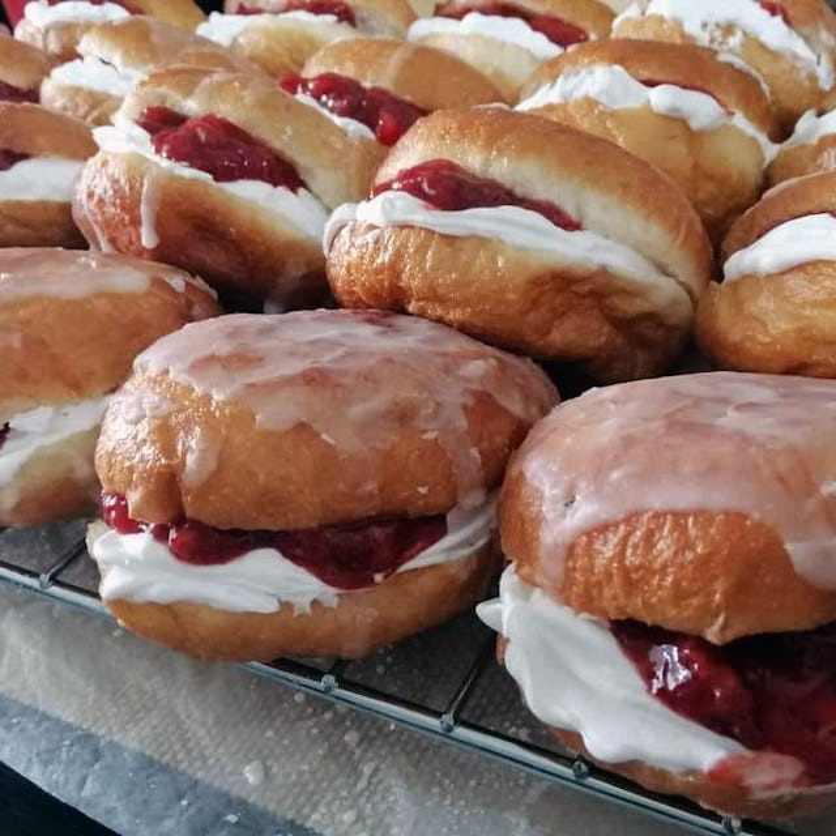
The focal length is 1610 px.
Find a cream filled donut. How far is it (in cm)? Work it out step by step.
Position in the image: (305, 480)
Endpoints: (93, 546), (555, 397)
Span in the image = √((555 − 93)² + (546 − 397)²) = 485 px
Real span ≈ 10.0 cm
Depth = focal length × real span ÷ span in the image = 1610 × 10.0 ÷ 485 = 33.2 cm
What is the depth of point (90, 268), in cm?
39.9
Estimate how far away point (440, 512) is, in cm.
33.3
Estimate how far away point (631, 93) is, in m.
0.410
